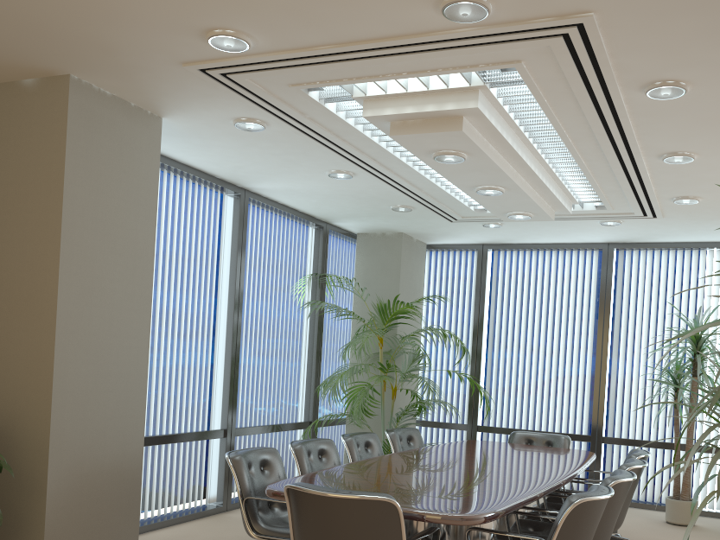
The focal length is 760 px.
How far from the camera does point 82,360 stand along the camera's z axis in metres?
4.64

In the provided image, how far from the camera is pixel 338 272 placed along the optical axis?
9379 millimetres

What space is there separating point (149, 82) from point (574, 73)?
242cm

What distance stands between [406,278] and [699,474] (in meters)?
4.03

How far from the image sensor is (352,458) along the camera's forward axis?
621cm

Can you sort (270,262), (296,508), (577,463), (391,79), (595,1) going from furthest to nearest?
(270,262) → (577,463) → (391,79) → (296,508) → (595,1)

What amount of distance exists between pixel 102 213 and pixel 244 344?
297 centimetres

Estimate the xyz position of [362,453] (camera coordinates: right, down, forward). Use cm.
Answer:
(2, 158, 648)

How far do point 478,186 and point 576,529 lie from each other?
2.84 metres

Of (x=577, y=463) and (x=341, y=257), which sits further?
(x=341, y=257)

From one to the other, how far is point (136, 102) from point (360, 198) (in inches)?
109

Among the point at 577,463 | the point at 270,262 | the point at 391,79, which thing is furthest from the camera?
the point at 270,262

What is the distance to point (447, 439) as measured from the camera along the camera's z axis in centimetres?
949

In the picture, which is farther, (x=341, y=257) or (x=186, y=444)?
(x=341, y=257)

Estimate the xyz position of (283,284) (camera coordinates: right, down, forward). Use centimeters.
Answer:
(-82, 16, 823)

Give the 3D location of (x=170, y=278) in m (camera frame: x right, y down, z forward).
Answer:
(-1.61, 0.08, 6.61)

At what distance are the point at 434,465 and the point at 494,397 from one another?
156 inches

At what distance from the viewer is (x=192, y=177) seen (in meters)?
6.76

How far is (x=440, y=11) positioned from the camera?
347 centimetres

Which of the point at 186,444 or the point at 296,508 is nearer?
the point at 296,508

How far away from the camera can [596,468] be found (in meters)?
8.56

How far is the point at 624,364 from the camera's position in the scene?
876 centimetres

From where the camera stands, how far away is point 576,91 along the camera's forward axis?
14.0 feet
